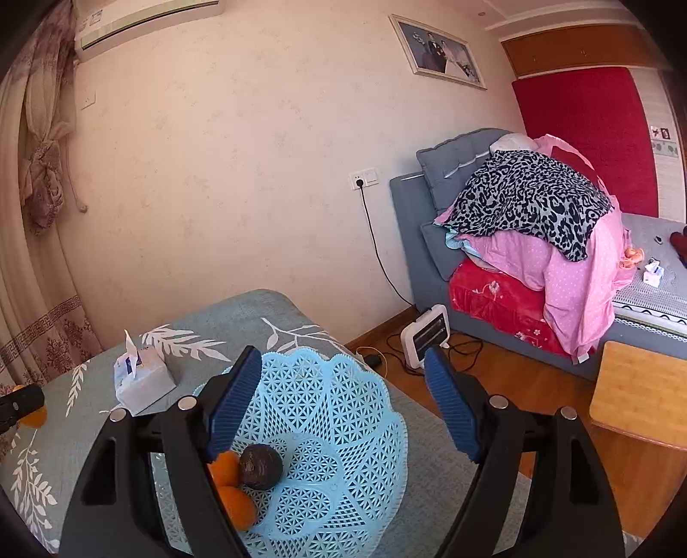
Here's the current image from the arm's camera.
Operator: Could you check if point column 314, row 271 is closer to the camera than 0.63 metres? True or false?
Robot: false
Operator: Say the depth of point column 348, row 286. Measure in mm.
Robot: Estimated at 1424 millimetres.
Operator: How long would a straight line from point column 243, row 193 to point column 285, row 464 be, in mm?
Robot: Roughly 1124 millimetres in a straight line.
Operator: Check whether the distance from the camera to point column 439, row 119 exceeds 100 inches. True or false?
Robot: false
